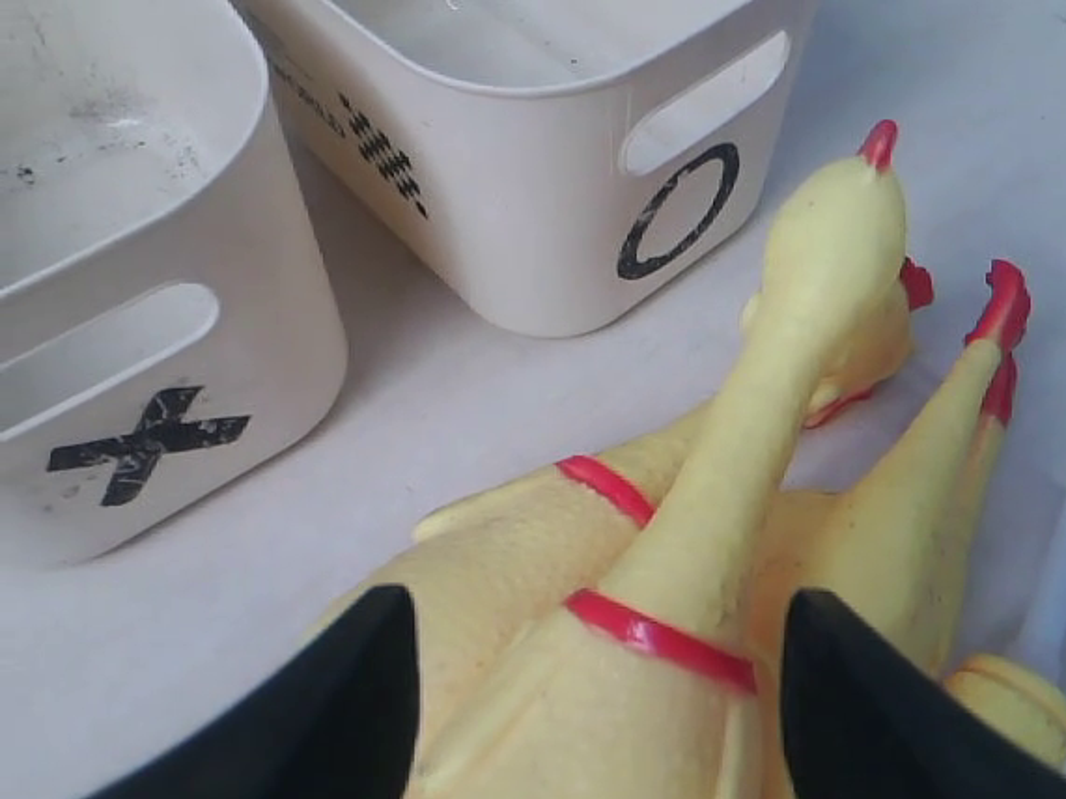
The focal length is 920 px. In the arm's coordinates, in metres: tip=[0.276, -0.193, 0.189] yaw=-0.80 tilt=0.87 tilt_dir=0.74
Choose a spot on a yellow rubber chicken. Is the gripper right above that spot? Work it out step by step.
Yellow rubber chicken: pixel (594, 770)
Where the gripper would land: (587, 762)
Offset right in the picture ≈ 0.002 m
Offset up in the picture ≈ -0.002 m
Picture right, in the arm's axes = (cos(yaw), sin(yaw)) = (cos(-0.80), sin(-0.80)) = (0.697, -0.717)
Picture up, in the arm's axes = (-sin(yaw), cos(yaw)) = (0.717, 0.697)
Move = offset right × picture right + offset up × picture up = 0.002 × (0.697, -0.717) + (-0.002) × (0.717, 0.697) = (0.000, -0.003) m
New position = tip + move = (0.276, -0.193) + (0.000, -0.003) = (0.276, -0.196) m
Length of the move = √(0.000² + (-0.003)²) = 0.003 m
Lined up (within 0.02 m)? 0.003 < 0.02, so yes
